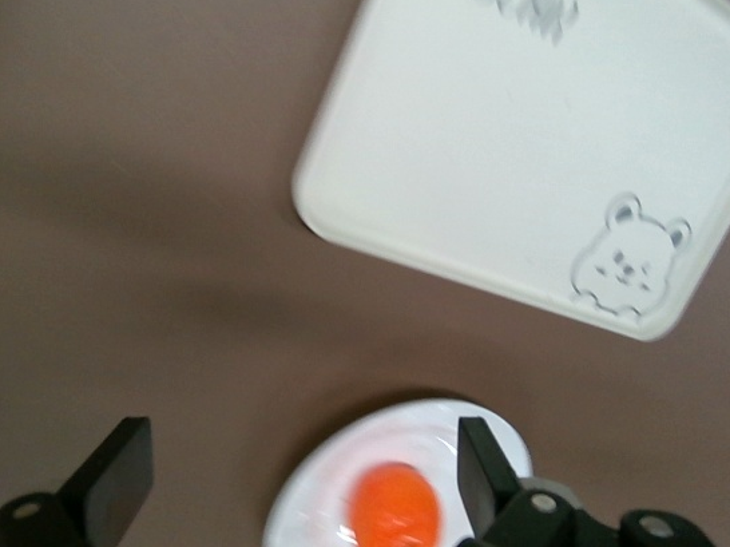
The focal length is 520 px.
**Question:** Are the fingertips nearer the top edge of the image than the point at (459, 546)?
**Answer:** Yes.

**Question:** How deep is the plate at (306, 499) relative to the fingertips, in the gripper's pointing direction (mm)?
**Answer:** 218 mm or so.

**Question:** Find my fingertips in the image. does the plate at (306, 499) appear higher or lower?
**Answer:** In the image, the plate at (306, 499) appears lower than the fingertips.

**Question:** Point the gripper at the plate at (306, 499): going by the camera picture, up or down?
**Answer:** Down, as the camera sees it.

